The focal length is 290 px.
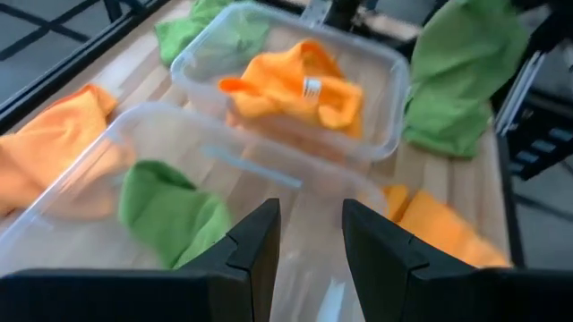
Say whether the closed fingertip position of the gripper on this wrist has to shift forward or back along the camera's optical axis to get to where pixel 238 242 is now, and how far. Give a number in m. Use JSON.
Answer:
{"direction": "back", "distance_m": 0.040}

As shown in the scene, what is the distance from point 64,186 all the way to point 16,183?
161mm

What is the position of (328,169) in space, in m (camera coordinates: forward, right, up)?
(0.268, 0.036, -0.005)

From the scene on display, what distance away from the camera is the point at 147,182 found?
0.938 feet

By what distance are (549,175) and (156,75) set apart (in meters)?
2.240

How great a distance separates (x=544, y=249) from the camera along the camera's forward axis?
4.814 feet

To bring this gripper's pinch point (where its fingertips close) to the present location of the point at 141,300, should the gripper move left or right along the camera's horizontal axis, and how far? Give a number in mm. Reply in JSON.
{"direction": "left", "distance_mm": 28}

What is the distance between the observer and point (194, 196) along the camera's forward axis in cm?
32.0

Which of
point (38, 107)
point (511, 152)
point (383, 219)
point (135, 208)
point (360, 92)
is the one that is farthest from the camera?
point (511, 152)

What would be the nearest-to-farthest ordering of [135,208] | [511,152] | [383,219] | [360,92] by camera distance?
[383,219] < [135,208] < [360,92] < [511,152]

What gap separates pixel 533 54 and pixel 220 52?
0.569m

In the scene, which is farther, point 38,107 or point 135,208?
point 38,107

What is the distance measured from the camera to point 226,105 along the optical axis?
0.299 m

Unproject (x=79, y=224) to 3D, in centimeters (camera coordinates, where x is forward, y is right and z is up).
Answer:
(34.3, -25.0, -7.2)

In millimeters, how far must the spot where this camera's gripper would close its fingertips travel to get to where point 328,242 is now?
285

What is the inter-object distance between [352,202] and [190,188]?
0.273m

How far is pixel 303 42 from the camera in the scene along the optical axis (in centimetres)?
34.4

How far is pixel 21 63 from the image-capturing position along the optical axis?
157.6 centimetres

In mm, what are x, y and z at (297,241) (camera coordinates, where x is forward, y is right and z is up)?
(374, 12, -100)

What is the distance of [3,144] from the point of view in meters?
0.316

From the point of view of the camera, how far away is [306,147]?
0.979ft

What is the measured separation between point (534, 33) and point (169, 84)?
647 mm

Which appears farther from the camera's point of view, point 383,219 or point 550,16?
point 550,16

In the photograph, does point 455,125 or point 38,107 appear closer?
point 38,107

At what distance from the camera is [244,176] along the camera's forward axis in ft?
1.355

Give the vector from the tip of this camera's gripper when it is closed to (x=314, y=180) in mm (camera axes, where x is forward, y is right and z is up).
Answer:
(172, 15, 3)

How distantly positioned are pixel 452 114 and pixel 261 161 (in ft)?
1.267
